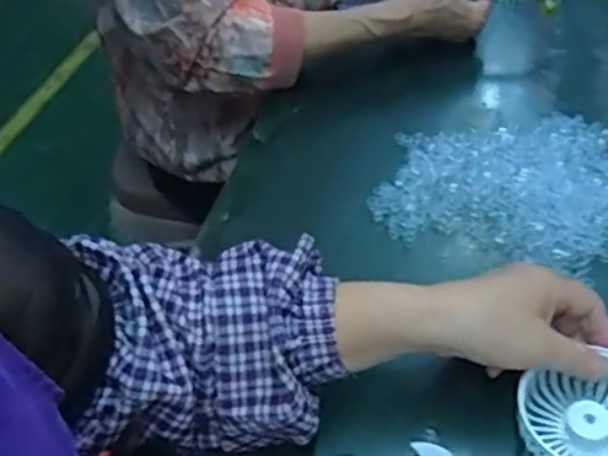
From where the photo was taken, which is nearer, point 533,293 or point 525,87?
point 533,293

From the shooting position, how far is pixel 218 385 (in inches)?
16.36

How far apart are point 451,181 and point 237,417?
298 millimetres

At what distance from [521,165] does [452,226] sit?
0.304 ft

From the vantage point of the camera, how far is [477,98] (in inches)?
29.08

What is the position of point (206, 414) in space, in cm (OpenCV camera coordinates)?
(-5.6, 11.0, 43.6)

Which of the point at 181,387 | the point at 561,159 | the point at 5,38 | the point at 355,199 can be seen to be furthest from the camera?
the point at 5,38

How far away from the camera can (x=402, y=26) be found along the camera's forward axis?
2.380 ft

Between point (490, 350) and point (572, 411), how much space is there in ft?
0.248

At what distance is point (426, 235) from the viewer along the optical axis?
0.587 metres

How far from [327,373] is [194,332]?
83 millimetres

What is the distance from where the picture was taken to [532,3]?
815 mm

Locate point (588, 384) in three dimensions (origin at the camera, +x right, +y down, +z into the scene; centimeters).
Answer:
(18.3, 10.0, 44.9)

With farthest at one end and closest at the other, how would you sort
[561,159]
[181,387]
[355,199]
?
1. [355,199]
2. [561,159]
3. [181,387]

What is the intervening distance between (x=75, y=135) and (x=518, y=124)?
0.608 meters

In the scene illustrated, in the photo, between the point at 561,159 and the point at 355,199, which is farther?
the point at 355,199

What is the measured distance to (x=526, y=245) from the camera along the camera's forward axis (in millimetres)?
560

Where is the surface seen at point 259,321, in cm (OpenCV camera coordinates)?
(-2.4, 5.3, 41.6)

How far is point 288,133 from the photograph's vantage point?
0.742 meters

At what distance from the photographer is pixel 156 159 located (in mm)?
894

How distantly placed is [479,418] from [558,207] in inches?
8.06

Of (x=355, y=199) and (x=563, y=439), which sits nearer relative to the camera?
(x=563, y=439)

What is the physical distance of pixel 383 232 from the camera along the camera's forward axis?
0.589 m
